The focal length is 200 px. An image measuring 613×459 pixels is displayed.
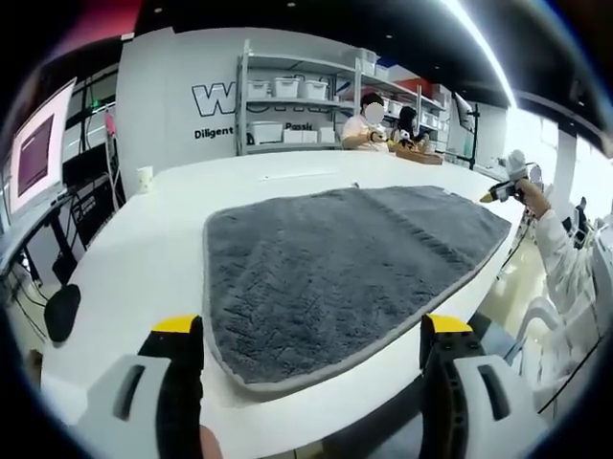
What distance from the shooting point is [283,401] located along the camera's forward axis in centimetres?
10.1

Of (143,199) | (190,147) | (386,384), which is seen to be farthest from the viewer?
(190,147)

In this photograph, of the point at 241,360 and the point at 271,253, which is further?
the point at 271,253

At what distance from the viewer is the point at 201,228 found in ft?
1.017

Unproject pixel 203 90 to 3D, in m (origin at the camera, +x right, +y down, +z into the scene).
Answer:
(-1.393, -1.812, 1.886)

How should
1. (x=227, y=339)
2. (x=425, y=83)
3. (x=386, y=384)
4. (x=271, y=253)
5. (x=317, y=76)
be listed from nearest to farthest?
1. (x=386, y=384)
2. (x=227, y=339)
3. (x=271, y=253)
4. (x=317, y=76)
5. (x=425, y=83)

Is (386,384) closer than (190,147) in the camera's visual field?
Yes

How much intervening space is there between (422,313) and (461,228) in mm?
262

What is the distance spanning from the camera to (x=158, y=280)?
0.629 feet

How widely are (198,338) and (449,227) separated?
412 mm

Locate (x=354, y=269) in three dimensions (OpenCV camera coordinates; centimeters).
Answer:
(5.1, 4.5, 22.4)

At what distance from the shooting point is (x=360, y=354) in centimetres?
13.5

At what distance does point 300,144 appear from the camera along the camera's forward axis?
244.9 centimetres

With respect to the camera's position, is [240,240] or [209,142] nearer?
[240,240]

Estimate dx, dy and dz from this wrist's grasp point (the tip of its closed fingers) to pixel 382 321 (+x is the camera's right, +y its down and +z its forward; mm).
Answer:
(67, 32, 34)

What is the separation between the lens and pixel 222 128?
2.266 meters

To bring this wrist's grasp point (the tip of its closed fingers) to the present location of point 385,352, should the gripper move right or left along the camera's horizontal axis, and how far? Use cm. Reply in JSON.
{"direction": "right", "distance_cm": 6.4}

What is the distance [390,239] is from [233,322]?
235 mm

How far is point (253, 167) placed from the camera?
74.5cm

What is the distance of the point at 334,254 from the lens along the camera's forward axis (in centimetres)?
24.9

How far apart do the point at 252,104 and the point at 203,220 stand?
2.663 meters

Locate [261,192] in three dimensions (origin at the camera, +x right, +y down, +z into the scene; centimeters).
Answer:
(-11.6, -8.8, 46.9)

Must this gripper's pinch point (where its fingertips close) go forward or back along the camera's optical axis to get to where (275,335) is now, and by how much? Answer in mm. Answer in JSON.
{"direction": "forward", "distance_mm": 21}

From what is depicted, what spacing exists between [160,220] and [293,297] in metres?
0.341

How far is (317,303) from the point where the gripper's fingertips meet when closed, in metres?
0.058

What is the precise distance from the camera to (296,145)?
2422mm

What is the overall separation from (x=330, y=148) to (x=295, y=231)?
283.9 centimetres
